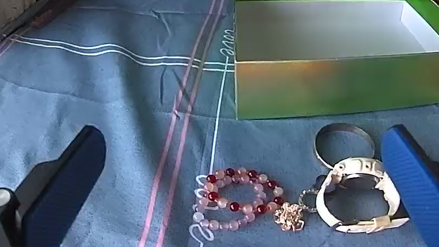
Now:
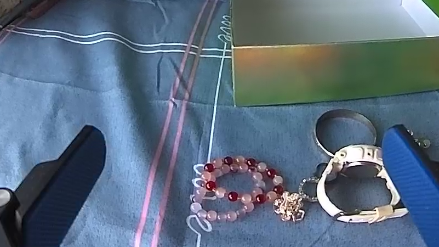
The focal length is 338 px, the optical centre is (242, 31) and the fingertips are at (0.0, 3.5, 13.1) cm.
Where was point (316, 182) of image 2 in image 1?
[315, 193]
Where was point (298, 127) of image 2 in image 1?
[299, 139]
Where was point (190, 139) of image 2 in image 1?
[193, 150]
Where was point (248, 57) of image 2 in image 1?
[251, 71]
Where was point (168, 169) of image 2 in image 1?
[171, 179]
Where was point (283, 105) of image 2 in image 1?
[284, 118]
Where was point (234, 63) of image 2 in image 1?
[236, 77]
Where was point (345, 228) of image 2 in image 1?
[343, 238]
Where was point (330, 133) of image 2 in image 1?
[330, 145]
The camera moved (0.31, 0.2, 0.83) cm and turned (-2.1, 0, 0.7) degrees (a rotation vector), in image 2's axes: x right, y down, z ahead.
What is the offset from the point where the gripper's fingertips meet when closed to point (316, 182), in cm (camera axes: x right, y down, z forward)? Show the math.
Match in image 1: (315, 193)
Lens distortion: too large to triangulate
Estimated depth ≈ 25.3 cm
Right of the camera ≈ 6.1 cm
Down from the camera ≈ 12.4 cm
From the fingertips = (right, down, depth) - fingertips = (6.1, 12.4, 25.3) - (0.0, 3.5, 13.1) = (6.1, 8.9, 12.2) cm
Between the fingers? no
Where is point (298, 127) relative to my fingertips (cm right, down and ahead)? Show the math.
Match in image 1: (299, 139)
Lens distortion: small
Corrected for the turn = (299, 139) rotated by (2.1, 0, -0.7) degrees = (300, 125)
Shift in x = 300 - 298 = 2 px, too small to triangulate
Estimated depth ≈ 30.7 cm
Right of the camera ≈ 5.3 cm
Down from the camera ≈ 9.1 cm
From the fingertips = (right, down, depth) - fingertips = (5.3, 9.1, 30.7) - (0.0, 3.5, 13.1) = (5.3, 5.6, 17.6) cm
Between the fingers? no
